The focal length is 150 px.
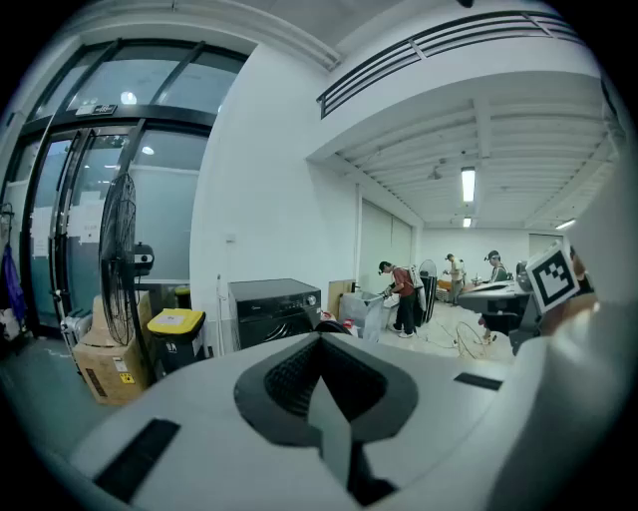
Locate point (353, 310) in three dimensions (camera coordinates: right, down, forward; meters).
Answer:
(0.521, 0.774, 2.063)

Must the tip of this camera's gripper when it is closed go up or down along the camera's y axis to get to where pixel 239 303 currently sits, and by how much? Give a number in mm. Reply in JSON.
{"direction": "down", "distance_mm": 197}

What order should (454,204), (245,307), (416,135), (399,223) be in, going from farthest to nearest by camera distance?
(399,223)
(454,204)
(416,135)
(245,307)

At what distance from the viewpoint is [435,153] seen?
1478 millimetres

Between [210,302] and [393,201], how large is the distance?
12.768ft

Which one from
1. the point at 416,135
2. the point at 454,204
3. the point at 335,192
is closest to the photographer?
the point at 416,135

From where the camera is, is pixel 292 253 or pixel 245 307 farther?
pixel 292 253

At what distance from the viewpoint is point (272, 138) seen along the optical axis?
1453 millimetres

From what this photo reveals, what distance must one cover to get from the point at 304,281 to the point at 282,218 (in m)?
0.82

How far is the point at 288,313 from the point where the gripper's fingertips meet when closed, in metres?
0.87

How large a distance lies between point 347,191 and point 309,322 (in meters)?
2.08

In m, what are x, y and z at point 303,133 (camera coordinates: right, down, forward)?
(-0.183, -1.683, 1.700)

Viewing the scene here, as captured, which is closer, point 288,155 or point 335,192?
point 288,155

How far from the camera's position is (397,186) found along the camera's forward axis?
107.82 inches

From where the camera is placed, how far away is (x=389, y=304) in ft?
8.95

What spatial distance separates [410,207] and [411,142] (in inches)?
108.54

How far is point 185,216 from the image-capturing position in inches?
49.61

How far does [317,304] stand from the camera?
3.456ft

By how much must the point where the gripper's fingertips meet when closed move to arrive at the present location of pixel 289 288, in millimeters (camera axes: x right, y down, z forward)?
(-206, 177, 953)

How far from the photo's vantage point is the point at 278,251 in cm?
163.3

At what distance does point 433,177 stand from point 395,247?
8.162 feet

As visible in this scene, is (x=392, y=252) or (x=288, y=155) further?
(x=392, y=252)

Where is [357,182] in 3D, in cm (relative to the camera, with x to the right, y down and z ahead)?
(69.9, -130.4, 241.0)

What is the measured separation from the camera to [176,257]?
1241mm

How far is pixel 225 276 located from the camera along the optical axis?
4.280 feet

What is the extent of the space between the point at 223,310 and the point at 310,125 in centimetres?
255.3

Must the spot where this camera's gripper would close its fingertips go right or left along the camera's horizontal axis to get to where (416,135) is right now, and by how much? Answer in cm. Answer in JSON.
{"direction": "right", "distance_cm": 116.1}
